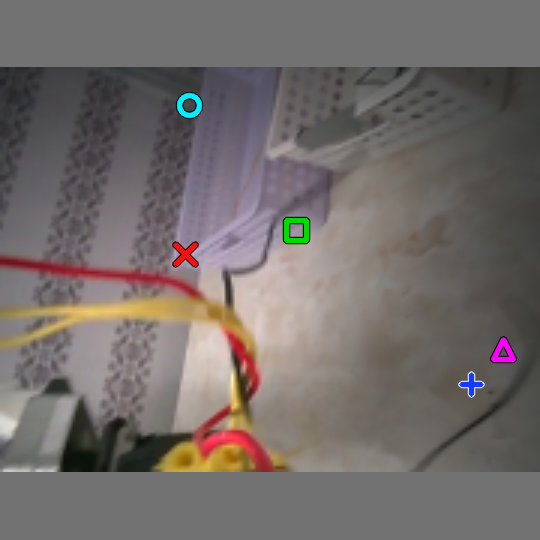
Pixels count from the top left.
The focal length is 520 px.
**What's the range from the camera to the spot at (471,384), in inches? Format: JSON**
{"result_in": 12.6}

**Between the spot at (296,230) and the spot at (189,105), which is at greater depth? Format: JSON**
{"result": "spot at (189,105)"}

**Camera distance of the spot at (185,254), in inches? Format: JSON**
{"result_in": 27.7}

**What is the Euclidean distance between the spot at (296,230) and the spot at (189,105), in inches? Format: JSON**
{"result_in": 20.6}

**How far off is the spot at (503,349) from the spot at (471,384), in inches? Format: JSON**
{"result_in": 1.2}

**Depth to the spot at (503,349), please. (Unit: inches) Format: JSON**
{"result_in": 12.0}

